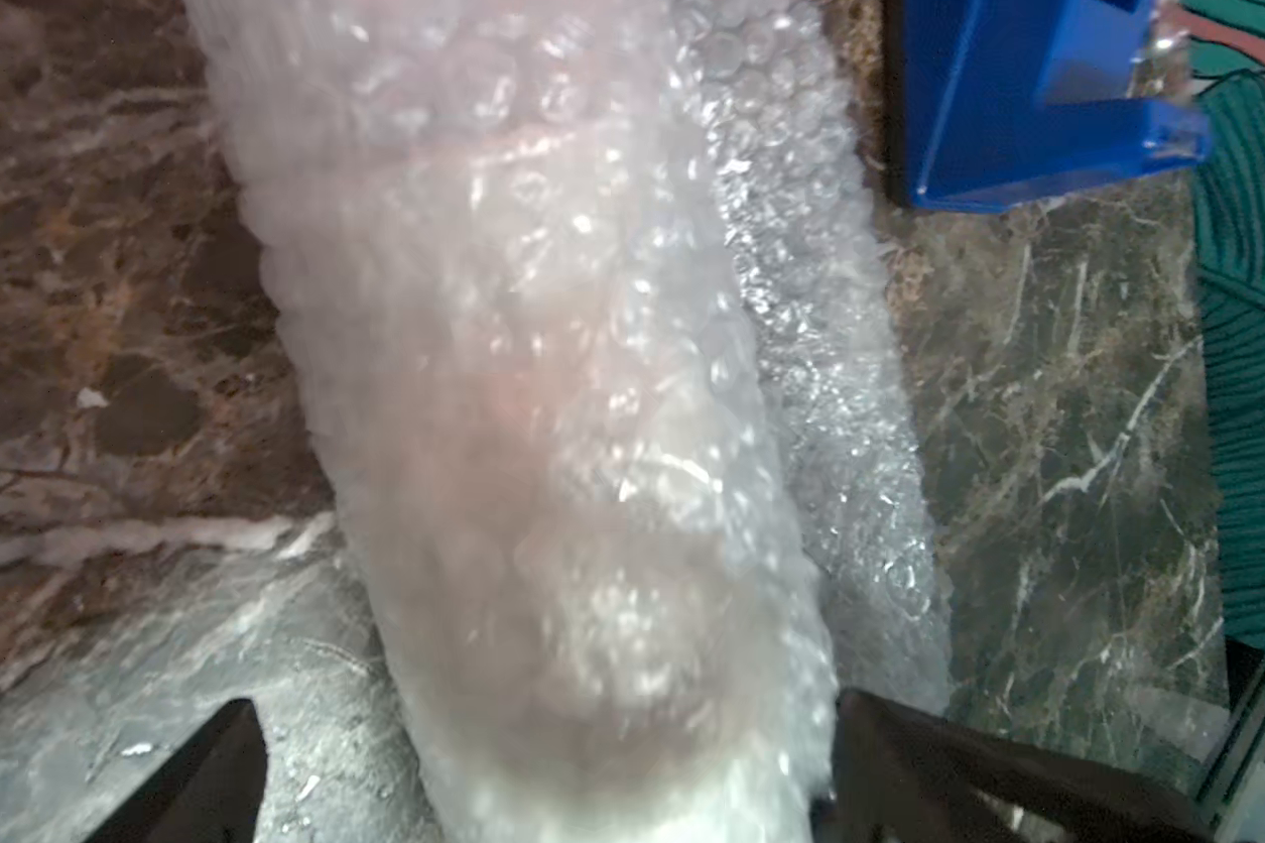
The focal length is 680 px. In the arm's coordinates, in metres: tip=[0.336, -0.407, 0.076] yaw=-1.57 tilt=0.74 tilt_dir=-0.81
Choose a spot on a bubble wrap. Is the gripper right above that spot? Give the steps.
Bubble wrap: pixel (458, 29)
Spot straight below the gripper: (407, 614)
Offset right in the picture ≈ -0.012 m (as if seen from straight overhead; perspective puts the point's pixel right of the landing spot)
Offset up in the picture ≈ 0.092 m
Picture right, in the arm's axes = (cos(yaw), sin(yaw)) = (cos(-1.57), sin(-1.57)) = (0.001, -1.000)
Picture up, in the arm's axes = (-sin(yaw), cos(yaw)) = (1.000, 0.001)
Move = offset right * picture right + offset up * picture up = -0.012 * (0.001, -1.000) + 0.092 * (1.000, 0.001) = (0.092, 0.012) m
Goal = tip + move = (0.336, -0.407) + (0.092, 0.012) = (0.428, -0.395) m
Length of the move = sqrt(0.092^2 + 0.012^2) = 0.093 m
Lined up (within 0.02 m)? 0.093 >= 0.02, so no
